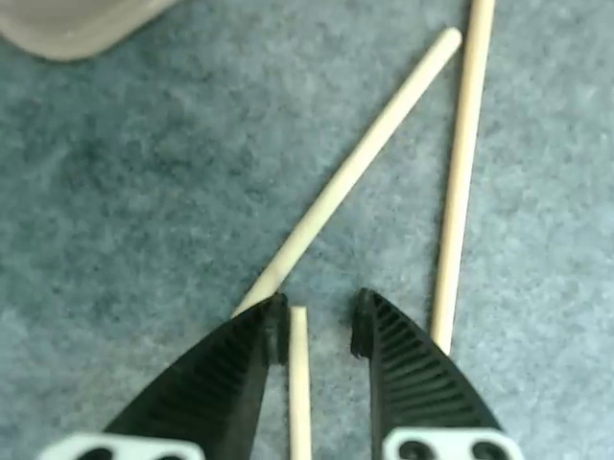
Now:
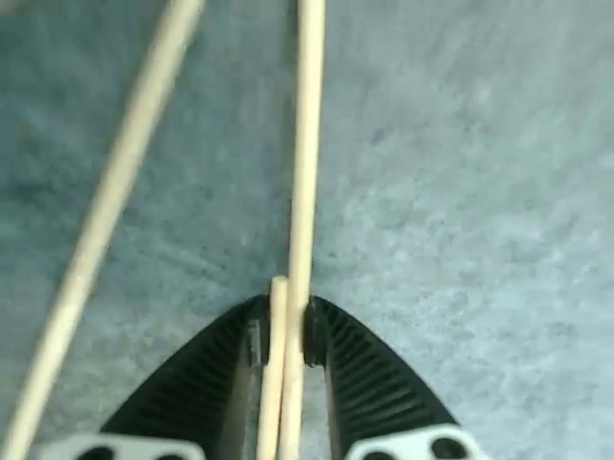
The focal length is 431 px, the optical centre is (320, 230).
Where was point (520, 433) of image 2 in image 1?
out of view
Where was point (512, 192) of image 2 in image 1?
out of view
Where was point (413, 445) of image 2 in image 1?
on the gripper
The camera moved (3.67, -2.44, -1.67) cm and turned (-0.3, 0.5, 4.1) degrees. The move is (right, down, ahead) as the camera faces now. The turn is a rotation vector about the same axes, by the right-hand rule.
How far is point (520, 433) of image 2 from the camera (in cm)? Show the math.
Same point in image 1: out of view, so can't triangulate
Estimated depth ≈ 15.6 cm
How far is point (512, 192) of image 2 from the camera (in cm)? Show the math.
Same point in image 1: out of view, so can't triangulate
Estimated depth ≈ 14.3 cm
